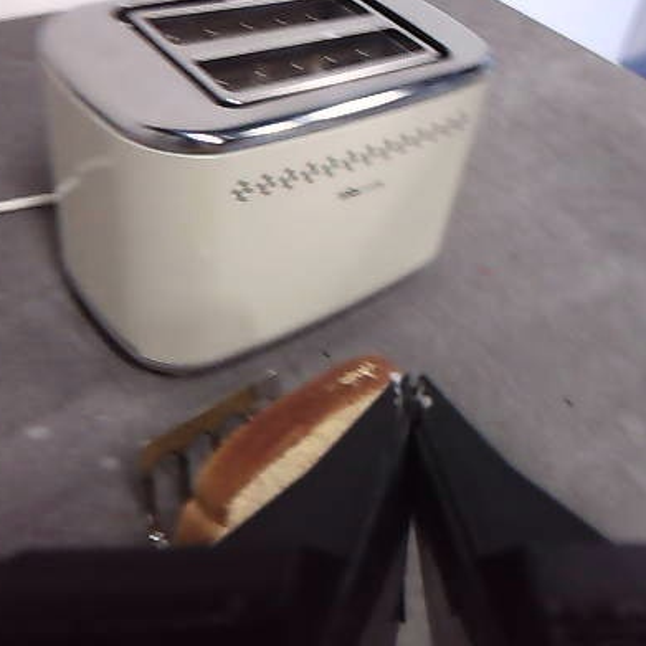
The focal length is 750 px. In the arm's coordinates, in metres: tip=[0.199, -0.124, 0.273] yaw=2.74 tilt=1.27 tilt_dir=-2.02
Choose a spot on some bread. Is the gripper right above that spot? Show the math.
Bread: pixel (283, 446)
Spot straight below the gripper: below the picture
Gap right in the picture ≈ -0.026 m
Gap up in the picture ≈ 0.087 m
Picture right, in the arm's axes = (cos(yaw), sin(yaw)) = (cos(2.74), sin(2.74)) = (-0.920, 0.391)
Picture up, in the arm's axes = (-sin(yaw), cos(yaw)) = (-0.391, -0.920)
Move = gap right × picture right + gap up × picture up = -0.026 × (-0.920, 0.391) + 0.087 × (-0.391, -0.920) = (-0.010, -0.090) m
New position = tip + move = (0.199, -0.124) + (-0.010, -0.090) = (0.189, -0.214) m
Distance to move = √((-0.010)² + (-0.090)²) = 0.091 m
Lined up (within 0.02 m)? 0.091 ≥ 0.02, so no
